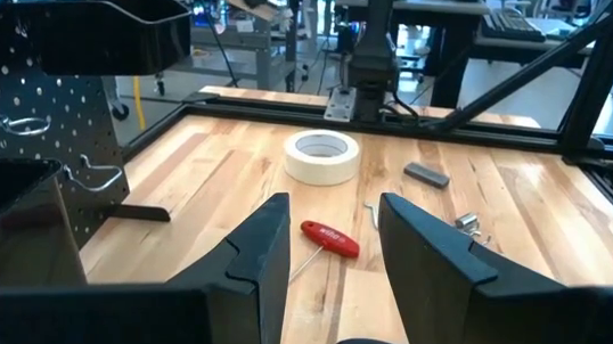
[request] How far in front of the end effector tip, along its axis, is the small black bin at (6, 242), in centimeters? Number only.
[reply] 6
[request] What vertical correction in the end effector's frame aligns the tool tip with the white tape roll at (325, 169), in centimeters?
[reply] down by 15
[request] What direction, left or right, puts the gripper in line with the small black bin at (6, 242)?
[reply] left
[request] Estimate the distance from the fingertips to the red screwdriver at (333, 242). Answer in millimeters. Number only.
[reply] 320
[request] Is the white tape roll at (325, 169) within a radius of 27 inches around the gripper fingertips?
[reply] Yes.
